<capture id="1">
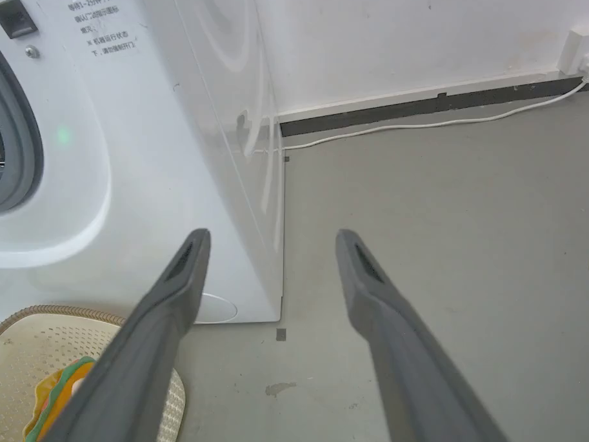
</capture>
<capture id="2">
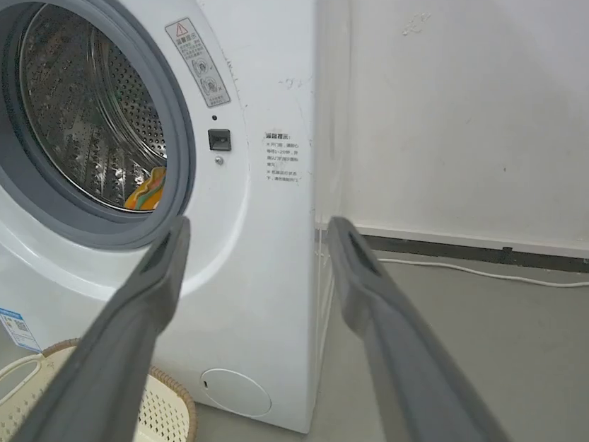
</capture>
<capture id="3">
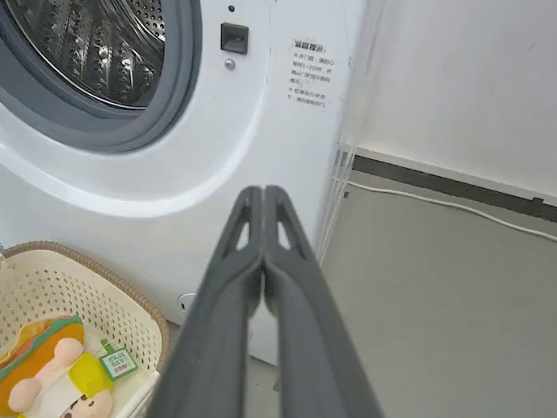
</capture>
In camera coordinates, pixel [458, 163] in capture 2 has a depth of 31.5 in.
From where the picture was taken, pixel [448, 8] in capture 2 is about 26.7 in away.
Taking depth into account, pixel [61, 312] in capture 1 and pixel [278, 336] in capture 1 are 13.6 in apart.
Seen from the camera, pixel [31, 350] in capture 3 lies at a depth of 19.7 in.
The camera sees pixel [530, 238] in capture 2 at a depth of 33.0 in.
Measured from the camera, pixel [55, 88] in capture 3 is 20.4 in away.
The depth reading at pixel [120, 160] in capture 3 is 17.9 in.
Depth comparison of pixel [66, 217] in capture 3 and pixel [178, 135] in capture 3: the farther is pixel [66, 217] in capture 3.
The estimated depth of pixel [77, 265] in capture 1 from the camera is 15.4 in.
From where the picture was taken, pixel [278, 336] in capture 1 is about 20.8 in away.
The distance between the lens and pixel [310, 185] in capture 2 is 13.3 in.
